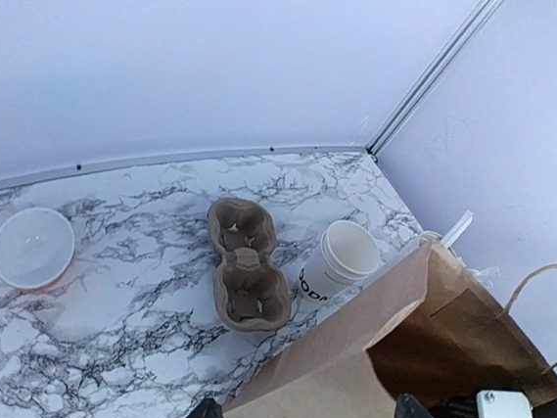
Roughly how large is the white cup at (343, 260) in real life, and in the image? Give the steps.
Actual span ≈ 12.9 cm
Edge pixels: (319, 300), (363, 228)
Span in the image = √((363 - 319)² + (300 - 228)²) = 84 px
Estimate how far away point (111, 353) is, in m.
0.35
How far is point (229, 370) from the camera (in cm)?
40.6
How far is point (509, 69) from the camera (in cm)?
58.8
